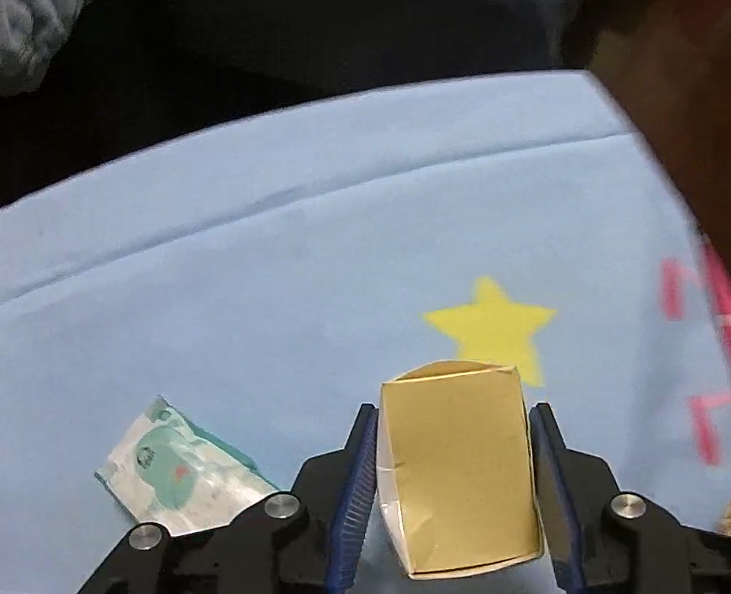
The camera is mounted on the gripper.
depth margin the white-green wipes packet @ (178, 468) over the small tan cardboard box @ (460, 476) ... 0.037 metres
the light-blue cloth @ (232, 277) z distance from camera ... 0.191 metres
depth to the spot at (194, 361) ... 0.177 metres
Euclidean the light-blue cloth @ (232, 277)–the white-green wipes packet @ (178, 468) ... 0.082 metres
depth reading for the spot at (152, 424) ... 0.154 metres
